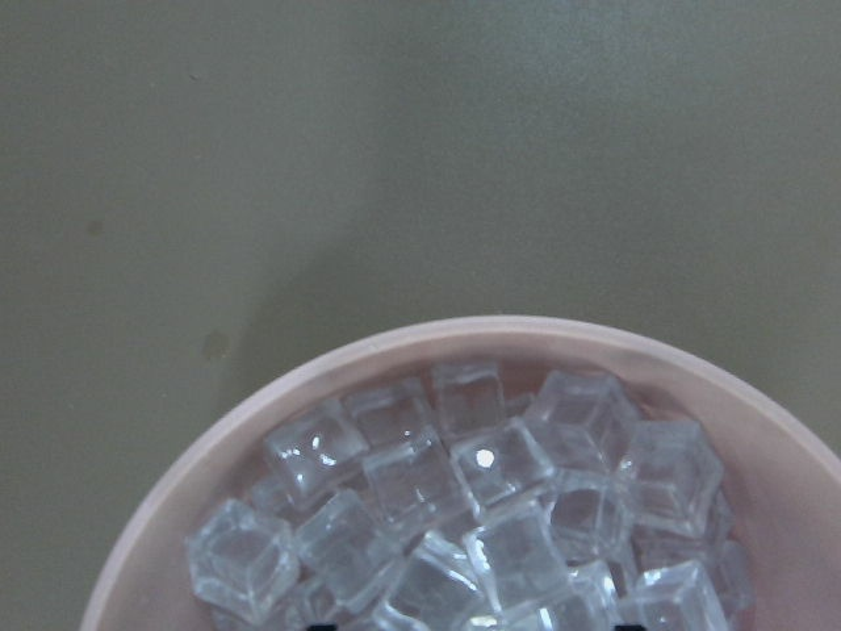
(1) How wide is the ice near <243, 561>, so I know how far to open the claw? Use millimeters. Answer in JSON.
Solution: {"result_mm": 31}
(2) distance camera the ice near <243, 561>
Use millimeters. Answer in JSON.
Solution: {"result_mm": 167}
